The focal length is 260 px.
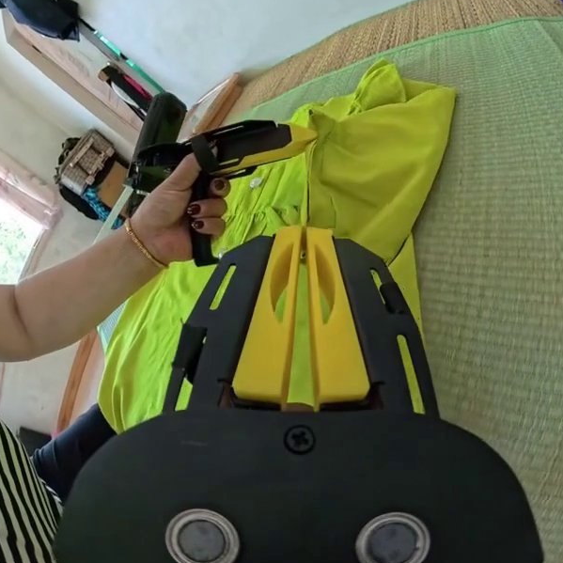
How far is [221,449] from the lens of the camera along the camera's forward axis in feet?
0.161

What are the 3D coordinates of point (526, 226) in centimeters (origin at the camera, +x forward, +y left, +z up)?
(13.8, -18.0, 3.2)

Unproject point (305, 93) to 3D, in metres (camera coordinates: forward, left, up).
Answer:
(0.459, -0.047, 0.393)

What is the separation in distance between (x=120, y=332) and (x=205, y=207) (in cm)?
51.1

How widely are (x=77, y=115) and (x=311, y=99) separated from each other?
2561 millimetres

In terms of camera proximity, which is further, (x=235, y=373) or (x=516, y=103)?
(x=516, y=103)

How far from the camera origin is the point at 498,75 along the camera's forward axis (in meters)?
0.174

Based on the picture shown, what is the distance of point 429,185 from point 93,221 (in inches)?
133.91

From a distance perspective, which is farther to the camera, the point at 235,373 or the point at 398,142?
the point at 398,142

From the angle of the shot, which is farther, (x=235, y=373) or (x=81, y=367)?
(x=81, y=367)

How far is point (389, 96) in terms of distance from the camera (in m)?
0.244

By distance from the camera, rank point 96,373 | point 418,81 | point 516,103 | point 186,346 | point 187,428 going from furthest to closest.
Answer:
1. point 96,373
2. point 418,81
3. point 516,103
4. point 186,346
5. point 187,428

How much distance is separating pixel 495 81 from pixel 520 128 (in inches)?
3.62

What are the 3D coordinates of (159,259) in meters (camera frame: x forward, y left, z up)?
(0.238, 0.117, 0.018)

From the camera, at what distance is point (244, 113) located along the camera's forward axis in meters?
0.666

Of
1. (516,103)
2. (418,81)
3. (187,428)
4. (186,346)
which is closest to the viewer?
(187,428)

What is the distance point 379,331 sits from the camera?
74 millimetres

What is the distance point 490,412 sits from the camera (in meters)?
0.123

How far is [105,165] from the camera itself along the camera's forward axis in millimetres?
2003

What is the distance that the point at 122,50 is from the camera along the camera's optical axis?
2.718ft

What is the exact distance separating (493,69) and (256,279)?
37.2 centimetres

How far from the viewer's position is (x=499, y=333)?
0.446 ft

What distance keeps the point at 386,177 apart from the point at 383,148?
35mm
